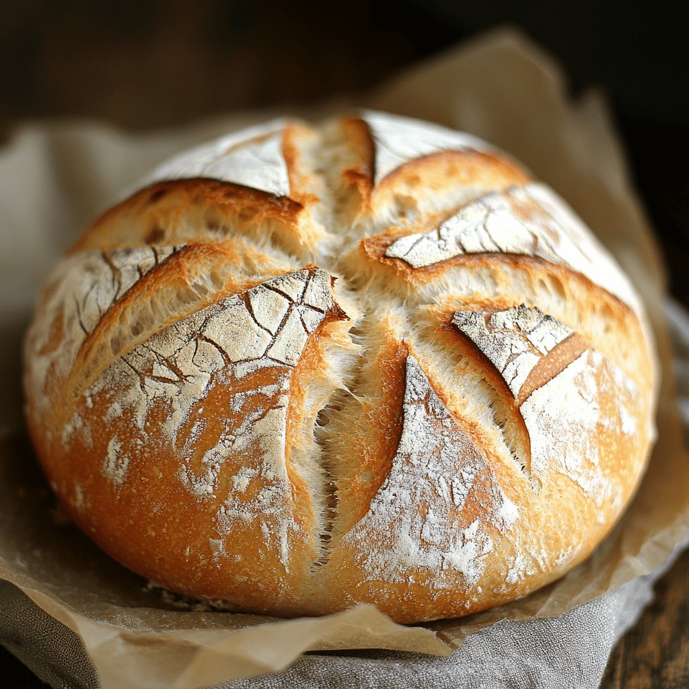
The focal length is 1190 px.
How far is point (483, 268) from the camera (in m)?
0.441
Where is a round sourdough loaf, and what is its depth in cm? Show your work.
Position in the image: (343, 377)
Edge pixels: (29, 363), (652, 386)
Span in the image = √((652 - 29)² + (386 - 363)²) = 623 px
True span ≈ 22.5 cm
Distance from the camera = focal length × true span / span in the image = 1190 × 22.5 / 623 = 43.0 cm
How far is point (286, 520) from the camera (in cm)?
41.1
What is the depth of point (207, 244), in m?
0.442
